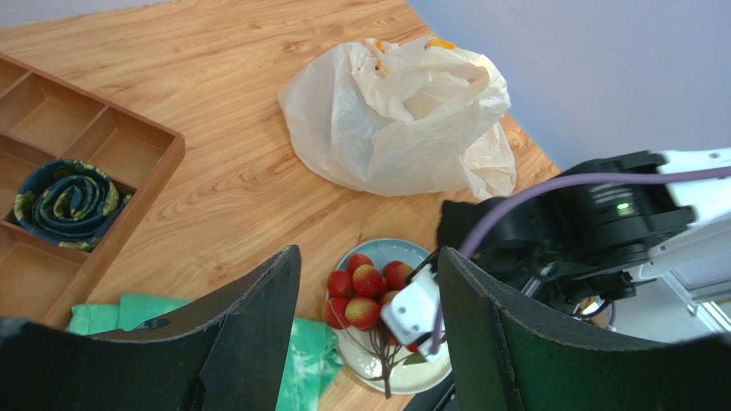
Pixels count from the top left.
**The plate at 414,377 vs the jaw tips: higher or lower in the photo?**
The plate at 414,377 is lower in the photo.

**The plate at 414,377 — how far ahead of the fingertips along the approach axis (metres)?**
That'd be 0.058 m.

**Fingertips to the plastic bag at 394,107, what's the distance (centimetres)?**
The plastic bag at 394,107 is 27.0 cm away.

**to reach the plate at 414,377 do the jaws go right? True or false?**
true

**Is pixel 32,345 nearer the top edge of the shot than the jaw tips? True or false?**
False.

